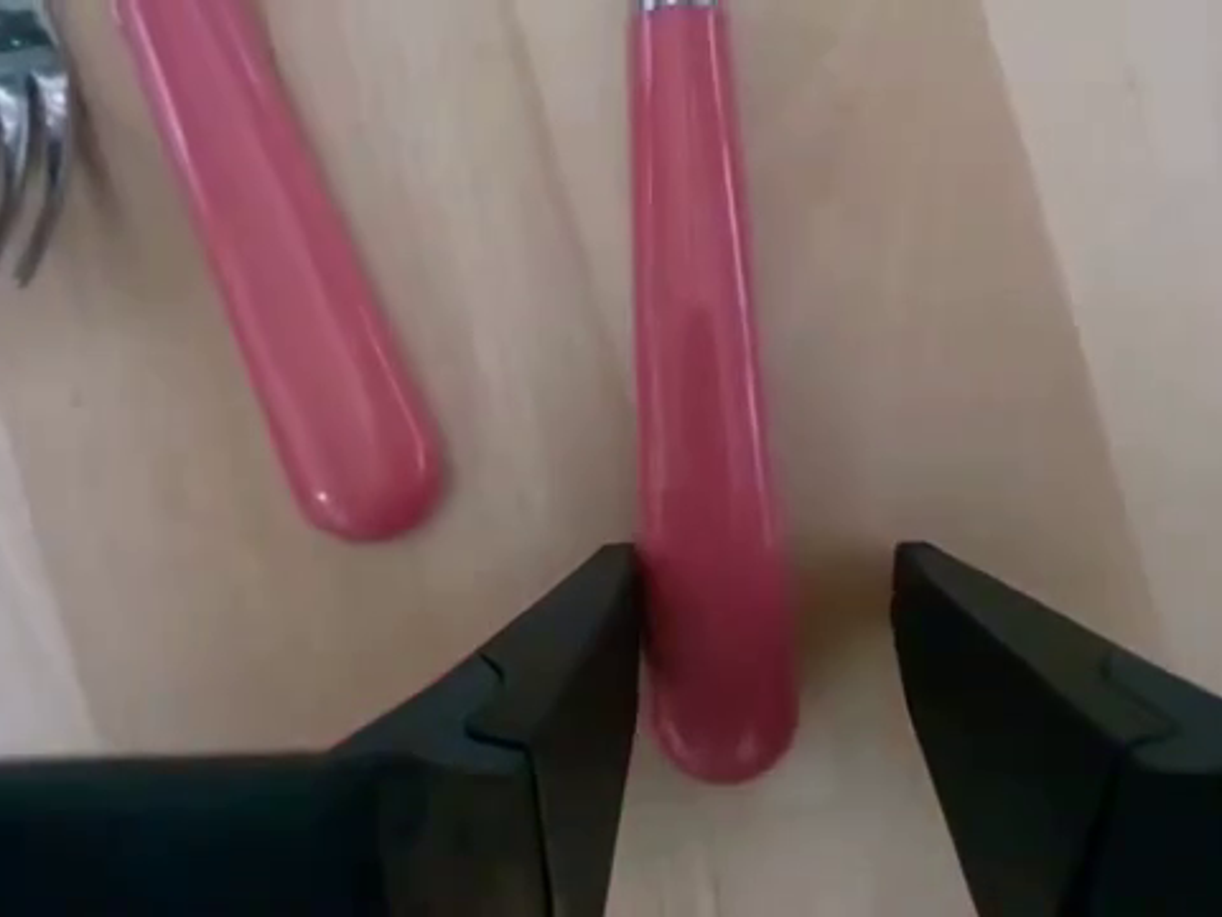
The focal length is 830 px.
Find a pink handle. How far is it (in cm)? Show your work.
Pixel: (352, 431)
Opposite edges: (217, 282), (346, 234)
Apparent span = sqrt((346 - 217)**2 + (282 - 234)**2) = 138 px
Physical span ~ 1.8 cm
Distance = focal length * physical span / apparent span = 830 * 1.8 / 138 = 10.8 cm
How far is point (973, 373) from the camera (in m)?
0.109
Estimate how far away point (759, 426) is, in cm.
10.4
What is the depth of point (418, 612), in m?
0.108
